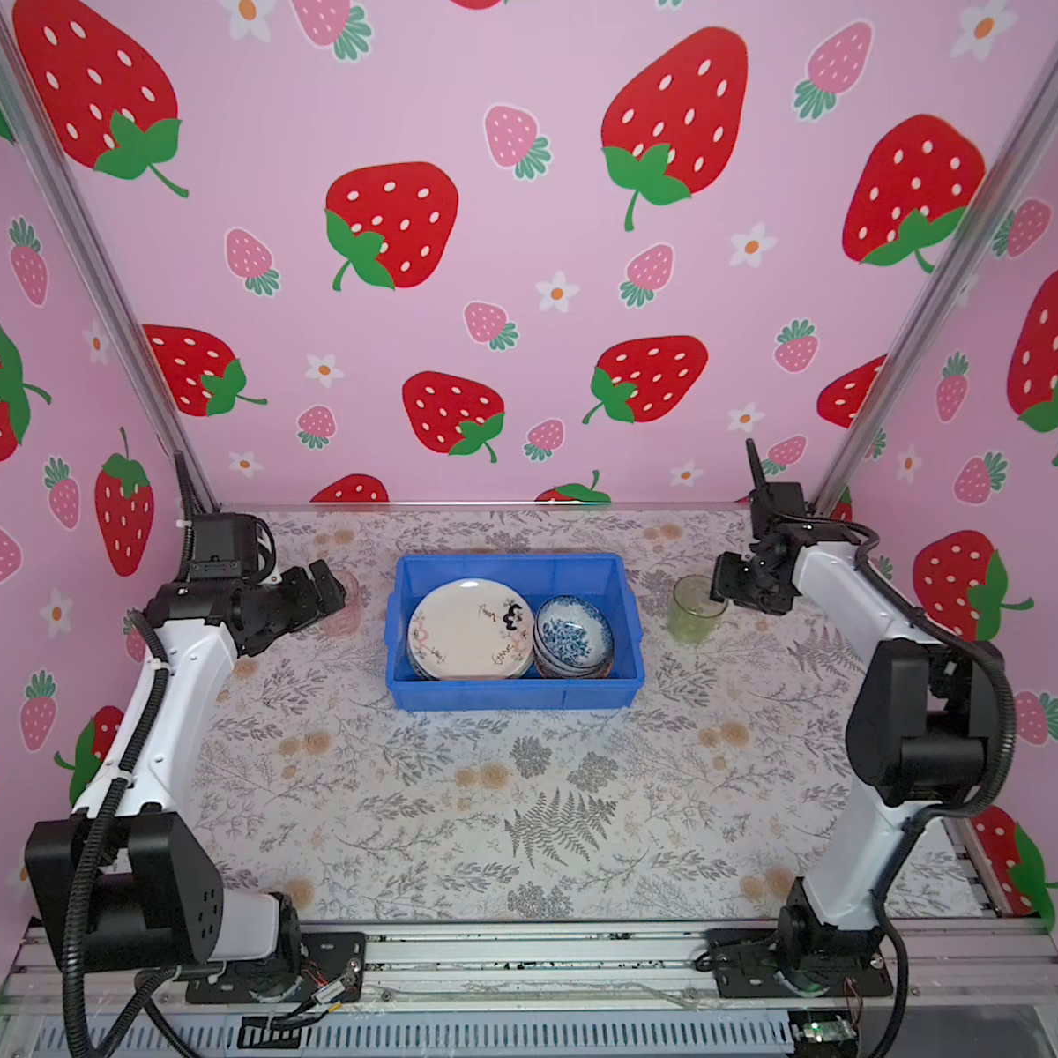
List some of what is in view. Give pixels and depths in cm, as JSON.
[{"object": "cream floral plate", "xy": [461, 629], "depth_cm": 102.2}]
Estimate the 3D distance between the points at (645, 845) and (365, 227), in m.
0.914
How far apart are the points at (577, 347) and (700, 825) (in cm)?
72.9
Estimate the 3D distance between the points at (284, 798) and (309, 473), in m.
0.596
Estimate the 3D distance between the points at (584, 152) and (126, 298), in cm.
67.7
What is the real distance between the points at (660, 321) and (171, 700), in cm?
86.3
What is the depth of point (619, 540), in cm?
119.9
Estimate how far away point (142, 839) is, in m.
0.412
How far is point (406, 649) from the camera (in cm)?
100.3
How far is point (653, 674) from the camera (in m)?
1.011
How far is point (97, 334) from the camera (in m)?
0.928
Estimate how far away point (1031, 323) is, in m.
0.796
